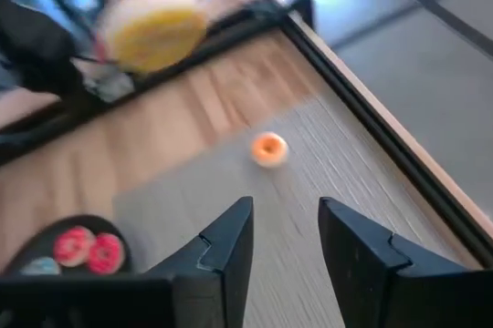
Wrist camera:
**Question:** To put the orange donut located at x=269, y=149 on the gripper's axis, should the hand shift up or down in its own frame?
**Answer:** In the gripper frame, pointing straight at the orange donut located at x=269, y=149 requires the gripper to move down.

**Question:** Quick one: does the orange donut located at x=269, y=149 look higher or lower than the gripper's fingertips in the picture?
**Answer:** In the picture, the orange donut located at x=269, y=149 appears higher than the gripper's fingertips.

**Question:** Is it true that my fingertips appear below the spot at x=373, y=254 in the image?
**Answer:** No.

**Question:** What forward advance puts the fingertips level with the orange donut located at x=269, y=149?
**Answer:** Around 0.293 meters forward.

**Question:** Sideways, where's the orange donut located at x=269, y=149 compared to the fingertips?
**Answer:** For the orange donut located at x=269, y=149: 0.004 meters to the left.

